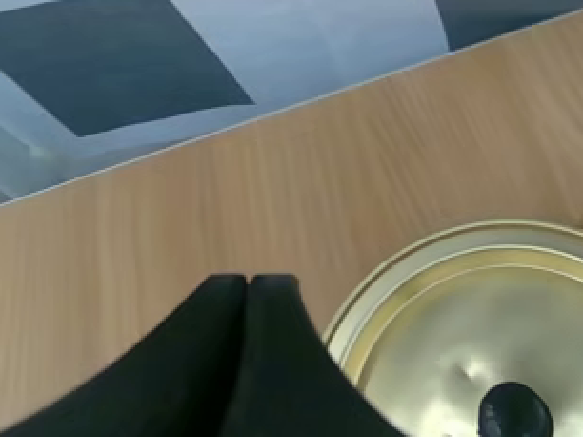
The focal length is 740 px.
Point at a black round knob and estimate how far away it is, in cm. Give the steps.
Location: (515, 416)
Opposite edges: (479, 423), (551, 423)
Apparent size = 551 − 479 = 72 px
Actual size ≈ 2.6 cm
Depth = focal length × actual size / apparent size = 740 × 2.6 / 72 = 26.7 cm
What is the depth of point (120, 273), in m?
0.456
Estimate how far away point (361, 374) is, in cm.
31.9
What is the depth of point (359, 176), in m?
0.440
